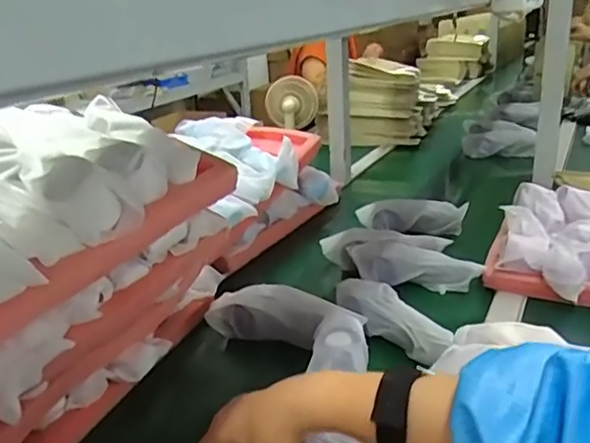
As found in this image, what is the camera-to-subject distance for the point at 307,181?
1.15 meters

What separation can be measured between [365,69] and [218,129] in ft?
2.75

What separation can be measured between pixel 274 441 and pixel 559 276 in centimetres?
51.6

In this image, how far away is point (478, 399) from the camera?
1.163ft

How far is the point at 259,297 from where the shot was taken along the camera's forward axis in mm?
765

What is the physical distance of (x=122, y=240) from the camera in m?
0.55

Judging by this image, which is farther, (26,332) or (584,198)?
(584,198)

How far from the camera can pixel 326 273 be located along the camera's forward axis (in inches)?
39.53

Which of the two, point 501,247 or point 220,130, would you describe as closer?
point 501,247

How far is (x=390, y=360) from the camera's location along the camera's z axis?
2.409ft

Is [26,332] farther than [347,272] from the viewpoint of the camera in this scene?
No

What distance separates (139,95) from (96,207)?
0.76 meters

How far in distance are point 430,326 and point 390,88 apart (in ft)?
3.55

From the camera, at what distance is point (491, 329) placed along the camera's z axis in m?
0.62

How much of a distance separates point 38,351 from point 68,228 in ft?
0.36

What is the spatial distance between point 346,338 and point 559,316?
349 millimetres

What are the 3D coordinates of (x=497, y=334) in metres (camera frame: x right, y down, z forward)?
(0.212, 0.119, 0.615)

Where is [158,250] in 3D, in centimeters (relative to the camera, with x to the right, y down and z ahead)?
(-15.1, 3.2, 64.8)

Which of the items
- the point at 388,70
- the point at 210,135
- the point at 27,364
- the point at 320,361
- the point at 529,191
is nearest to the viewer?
the point at 27,364

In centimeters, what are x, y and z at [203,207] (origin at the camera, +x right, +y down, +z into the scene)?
(-10.4, -1.6, 66.1)

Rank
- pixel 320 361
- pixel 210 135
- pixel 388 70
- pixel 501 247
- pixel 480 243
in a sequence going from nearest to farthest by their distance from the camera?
pixel 320 361, pixel 501 247, pixel 210 135, pixel 480 243, pixel 388 70

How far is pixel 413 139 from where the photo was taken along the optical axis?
1.73 metres

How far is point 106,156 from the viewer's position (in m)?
0.57
